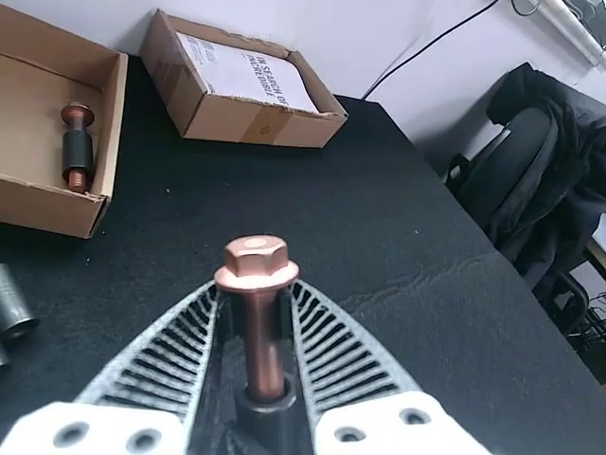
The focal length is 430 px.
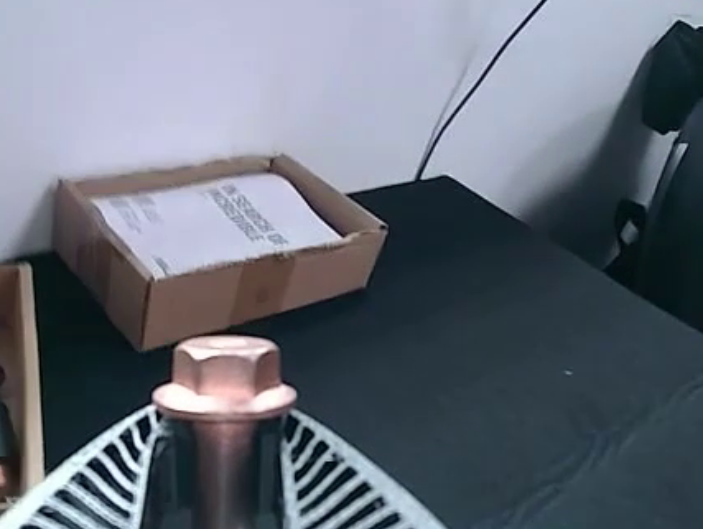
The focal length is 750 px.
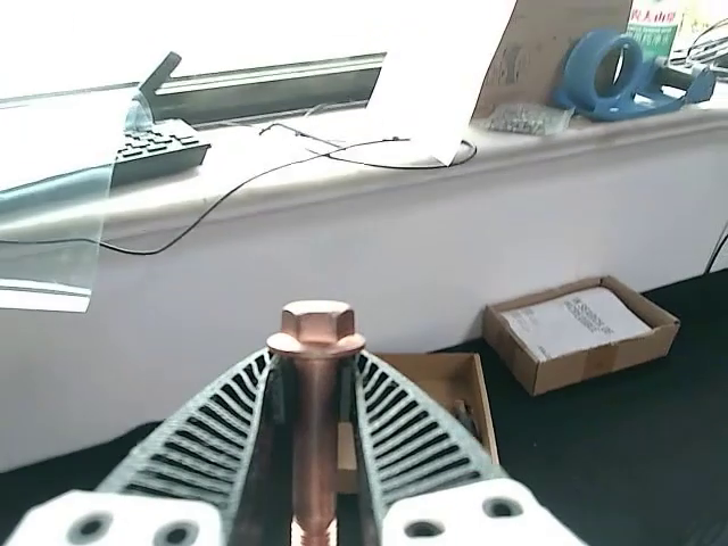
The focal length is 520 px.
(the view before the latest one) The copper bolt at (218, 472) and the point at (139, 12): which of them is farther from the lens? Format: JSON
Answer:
{"result": "point at (139, 12)"}
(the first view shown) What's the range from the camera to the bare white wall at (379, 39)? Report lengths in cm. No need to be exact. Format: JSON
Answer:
{"result_cm": 58}
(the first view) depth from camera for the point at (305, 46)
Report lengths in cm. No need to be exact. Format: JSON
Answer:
{"result_cm": 52}
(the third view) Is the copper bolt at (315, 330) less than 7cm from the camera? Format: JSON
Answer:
{"result": false}
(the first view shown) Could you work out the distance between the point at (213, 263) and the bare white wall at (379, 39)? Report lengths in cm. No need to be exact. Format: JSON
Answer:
{"result_cm": 43}
